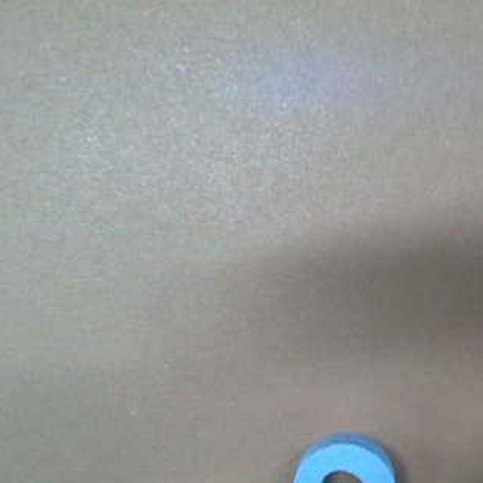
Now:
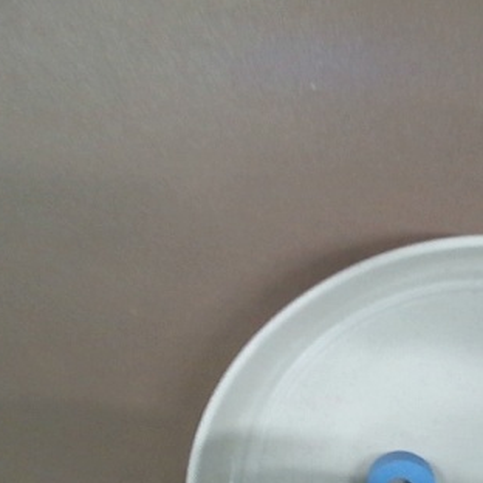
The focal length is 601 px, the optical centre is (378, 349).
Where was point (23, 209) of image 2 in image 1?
out of view
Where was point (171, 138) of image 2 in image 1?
out of view
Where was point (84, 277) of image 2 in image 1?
out of view
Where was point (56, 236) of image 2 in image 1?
out of view
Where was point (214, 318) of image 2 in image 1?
out of view
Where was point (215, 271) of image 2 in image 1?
out of view
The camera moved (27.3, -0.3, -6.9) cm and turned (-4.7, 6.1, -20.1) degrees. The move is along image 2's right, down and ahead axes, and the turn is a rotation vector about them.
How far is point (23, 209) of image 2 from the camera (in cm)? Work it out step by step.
Match in image 1: out of view, so can't triangulate
Depth: about 20.2 cm
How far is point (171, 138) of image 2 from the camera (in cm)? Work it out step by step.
Match in image 1: out of view, so can't triangulate
Depth: about 19.4 cm
